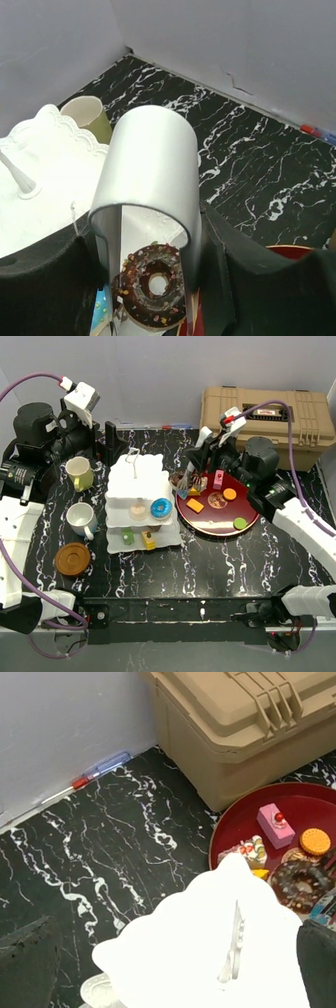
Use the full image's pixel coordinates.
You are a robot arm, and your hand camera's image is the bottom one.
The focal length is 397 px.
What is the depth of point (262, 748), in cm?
52.8
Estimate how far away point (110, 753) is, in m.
0.721
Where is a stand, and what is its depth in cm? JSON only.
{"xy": [215, 991], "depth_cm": 29.3}
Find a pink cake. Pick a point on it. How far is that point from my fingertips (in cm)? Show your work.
Where the fingertips would meet: at (177, 923), depth: about 14.9 cm
Pink cake: at (276, 824), depth: about 61.8 cm
Ahead = object depth - fingertip depth = 61.8 - 14.9 = 46.9 cm
Right of the fingertips: about 14.7 cm
Down from the fingertips: about -10.0 cm
Straight-line distance = sqrt(ahead^2 + right^2 + down^2) = sqrt(46.9^2 + 14.7^2 + (-10.0)^2) = 50.2 cm
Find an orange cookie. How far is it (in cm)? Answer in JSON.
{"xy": [315, 841], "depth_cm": 63.1}
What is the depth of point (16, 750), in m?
0.605
